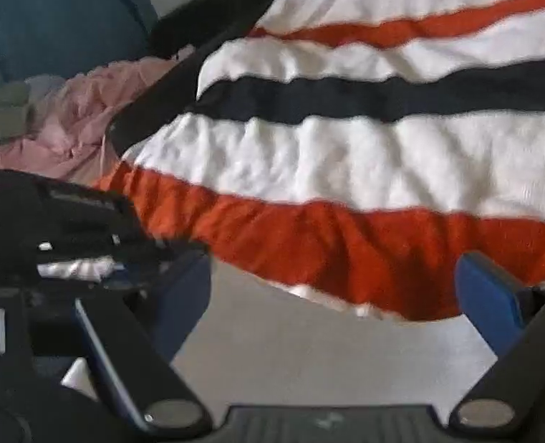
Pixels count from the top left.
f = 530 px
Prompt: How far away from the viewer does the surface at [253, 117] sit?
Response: About 0.636 m

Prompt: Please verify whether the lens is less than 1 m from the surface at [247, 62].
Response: Yes

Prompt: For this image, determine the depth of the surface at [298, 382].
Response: About 0.286 m

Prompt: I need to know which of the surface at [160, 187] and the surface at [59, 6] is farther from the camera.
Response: The surface at [59, 6]

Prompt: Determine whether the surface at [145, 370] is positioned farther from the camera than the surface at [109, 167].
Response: No

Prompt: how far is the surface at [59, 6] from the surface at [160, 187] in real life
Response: About 1.464 m

